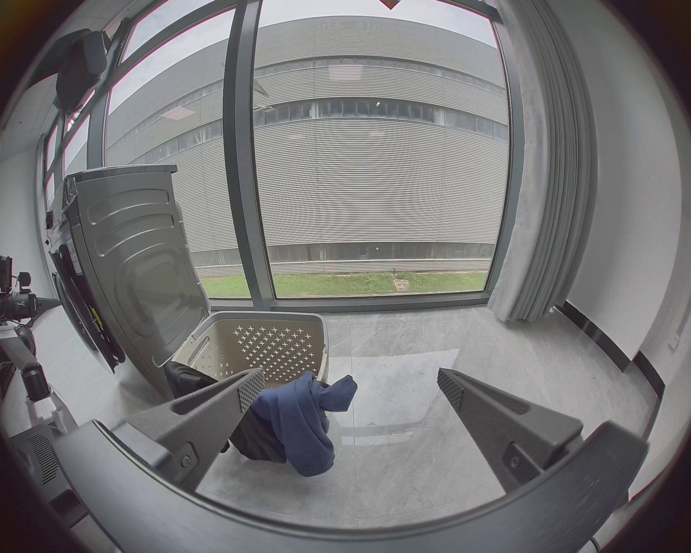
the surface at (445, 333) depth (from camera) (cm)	88.6
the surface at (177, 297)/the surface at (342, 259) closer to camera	surface at (177, 297)
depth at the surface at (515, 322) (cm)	88.1
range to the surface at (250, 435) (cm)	27.9
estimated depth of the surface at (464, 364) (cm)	69.5
